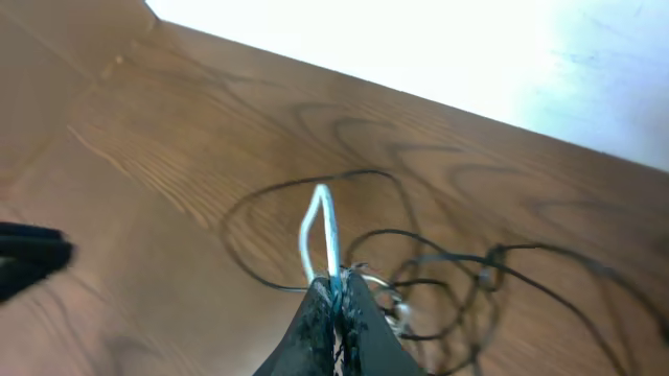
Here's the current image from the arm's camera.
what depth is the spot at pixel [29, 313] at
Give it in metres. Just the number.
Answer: 0.573
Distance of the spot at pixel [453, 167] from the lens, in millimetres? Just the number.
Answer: 481
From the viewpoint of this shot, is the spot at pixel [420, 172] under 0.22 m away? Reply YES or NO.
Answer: NO
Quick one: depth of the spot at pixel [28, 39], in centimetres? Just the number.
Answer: 67.3
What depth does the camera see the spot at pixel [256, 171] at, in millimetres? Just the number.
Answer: 568
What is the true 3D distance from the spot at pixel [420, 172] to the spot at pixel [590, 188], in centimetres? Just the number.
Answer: 20.9
